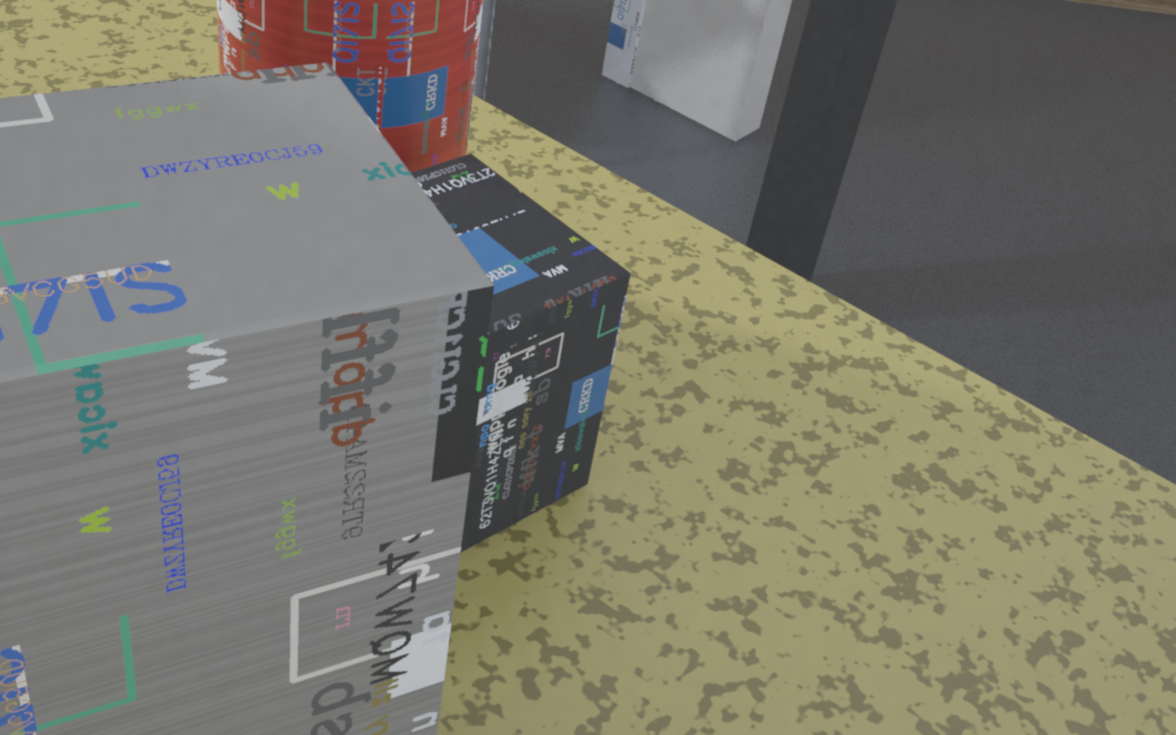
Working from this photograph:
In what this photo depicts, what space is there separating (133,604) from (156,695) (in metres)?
0.021

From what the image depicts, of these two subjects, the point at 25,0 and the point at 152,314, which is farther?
the point at 25,0

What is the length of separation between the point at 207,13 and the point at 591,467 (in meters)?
0.317

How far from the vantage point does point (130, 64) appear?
1.811 ft

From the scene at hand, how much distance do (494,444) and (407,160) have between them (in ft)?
0.312

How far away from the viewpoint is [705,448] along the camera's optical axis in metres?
0.424

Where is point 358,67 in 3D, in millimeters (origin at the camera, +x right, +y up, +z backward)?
(-63, 82, -372)

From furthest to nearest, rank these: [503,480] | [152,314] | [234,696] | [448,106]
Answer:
[448,106] → [503,480] → [234,696] → [152,314]

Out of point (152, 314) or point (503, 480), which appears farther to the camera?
point (503, 480)

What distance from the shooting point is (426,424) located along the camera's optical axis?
0.187 m

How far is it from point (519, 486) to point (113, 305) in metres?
0.222

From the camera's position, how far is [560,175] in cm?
53.5

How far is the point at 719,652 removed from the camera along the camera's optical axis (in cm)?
36.2

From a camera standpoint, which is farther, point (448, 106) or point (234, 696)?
point (448, 106)

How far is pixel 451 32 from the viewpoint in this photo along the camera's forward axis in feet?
1.252

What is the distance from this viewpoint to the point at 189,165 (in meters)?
0.186

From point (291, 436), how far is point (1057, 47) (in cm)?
312.3

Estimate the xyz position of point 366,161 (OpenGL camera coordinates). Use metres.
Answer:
(-0.031, 0.029, -0.193)

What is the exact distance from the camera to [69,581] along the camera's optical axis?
0.173m

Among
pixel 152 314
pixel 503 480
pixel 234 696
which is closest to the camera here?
pixel 152 314

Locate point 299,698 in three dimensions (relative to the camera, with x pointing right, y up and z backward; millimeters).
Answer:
(-45, -51, -212)

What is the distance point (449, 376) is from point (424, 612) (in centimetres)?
4.9

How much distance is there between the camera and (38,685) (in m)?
0.182
